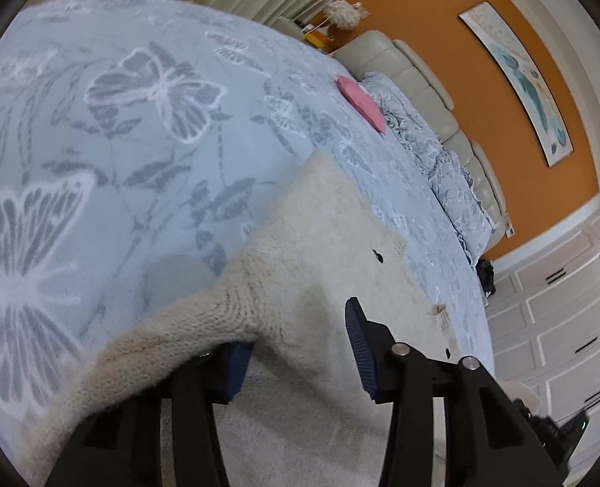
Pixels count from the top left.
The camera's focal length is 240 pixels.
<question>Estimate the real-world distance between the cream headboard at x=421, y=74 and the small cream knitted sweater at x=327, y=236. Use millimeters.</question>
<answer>1682</answer>
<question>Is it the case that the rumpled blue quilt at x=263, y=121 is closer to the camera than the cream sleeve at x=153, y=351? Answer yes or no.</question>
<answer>no</answer>
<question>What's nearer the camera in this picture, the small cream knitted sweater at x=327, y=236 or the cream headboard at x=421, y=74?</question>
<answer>small cream knitted sweater</answer>
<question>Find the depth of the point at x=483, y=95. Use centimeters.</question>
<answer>116.4</answer>
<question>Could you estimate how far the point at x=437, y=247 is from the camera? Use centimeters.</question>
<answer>58.7</answer>
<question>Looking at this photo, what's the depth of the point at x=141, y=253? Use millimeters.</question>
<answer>99</answer>
